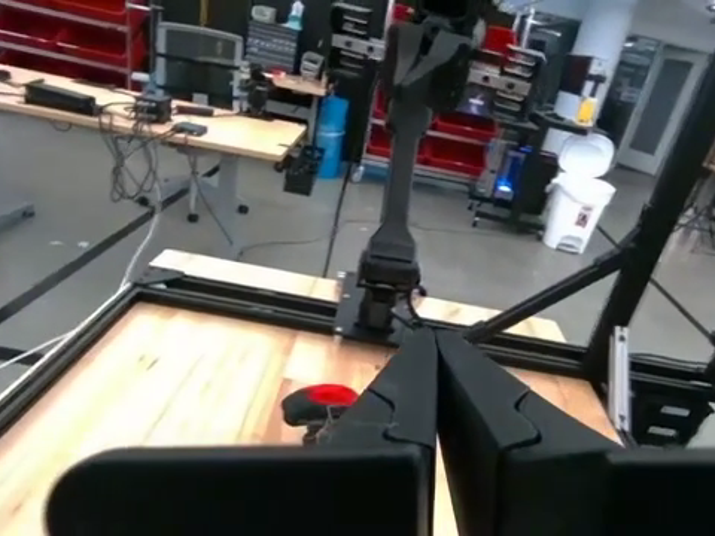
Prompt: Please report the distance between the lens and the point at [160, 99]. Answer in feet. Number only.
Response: 7.0

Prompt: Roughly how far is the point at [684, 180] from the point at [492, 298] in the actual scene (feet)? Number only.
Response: 7.8

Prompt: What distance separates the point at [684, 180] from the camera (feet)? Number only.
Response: 2.0

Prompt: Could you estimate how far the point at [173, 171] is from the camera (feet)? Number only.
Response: 11.6

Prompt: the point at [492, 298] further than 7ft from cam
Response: yes

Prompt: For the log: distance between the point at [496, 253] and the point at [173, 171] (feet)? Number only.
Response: 8.0

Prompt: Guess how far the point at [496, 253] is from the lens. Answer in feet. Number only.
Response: 11.8

